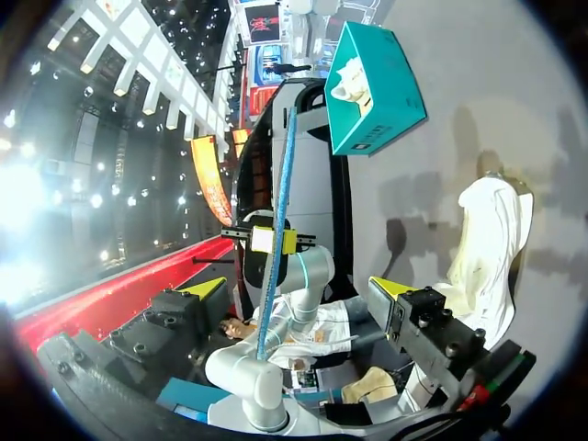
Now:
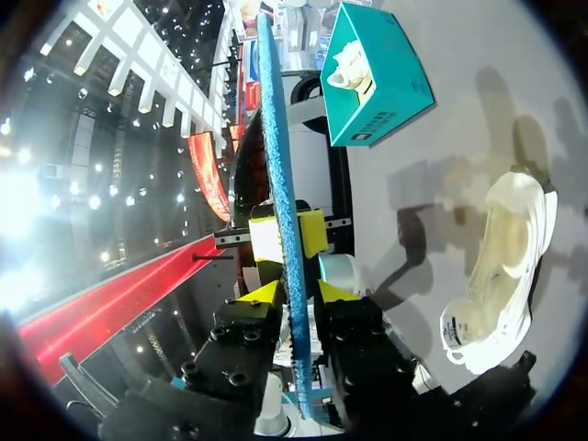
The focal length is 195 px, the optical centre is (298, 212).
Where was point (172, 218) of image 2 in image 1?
[173, 220]
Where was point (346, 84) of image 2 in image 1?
[348, 97]
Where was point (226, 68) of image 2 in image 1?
[231, 72]
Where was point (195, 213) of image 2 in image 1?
[196, 216]
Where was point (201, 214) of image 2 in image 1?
[202, 217]
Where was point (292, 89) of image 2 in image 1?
[296, 96]
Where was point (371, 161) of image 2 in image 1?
[370, 169]
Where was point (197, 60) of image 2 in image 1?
[202, 63]
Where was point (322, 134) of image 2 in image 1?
[324, 142]
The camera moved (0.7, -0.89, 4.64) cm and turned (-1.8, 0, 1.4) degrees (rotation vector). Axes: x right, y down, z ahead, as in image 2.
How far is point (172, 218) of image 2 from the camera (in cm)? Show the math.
Same point in image 1: (173, 220)
Lens distortion: too large to triangulate
Depth by eye ≈ 522.4 cm
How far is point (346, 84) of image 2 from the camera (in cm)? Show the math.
Same point in image 1: (348, 97)
Lens distortion: too large to triangulate
Depth by eye ≈ 49.3 cm
